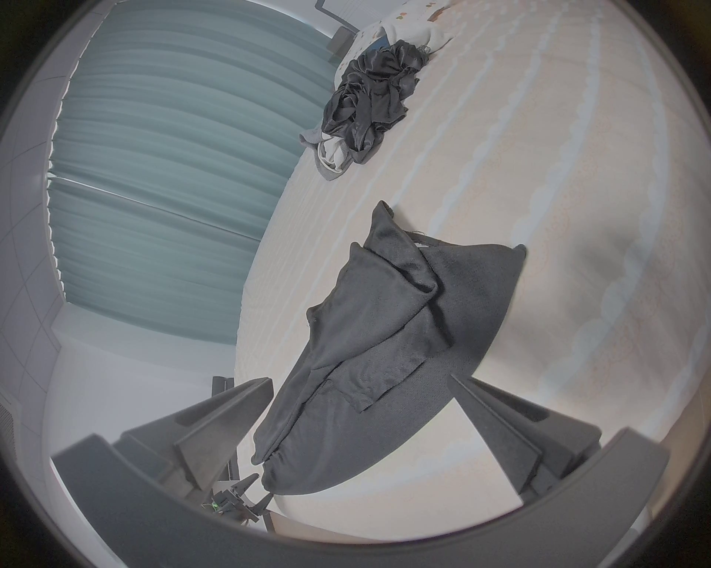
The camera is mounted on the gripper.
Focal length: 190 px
Estimate the camera's range to the surface at (204, 218).
128.6 cm

Depth comparison between the surface at (527, 277) and the surface at (247, 307): which is farther?
the surface at (247, 307)

Distance from camera: which is greater, the surface at (199, 305) or the surface at (434, 208)?
the surface at (199, 305)

depth from camera for the surface at (257, 148)
113.1 cm

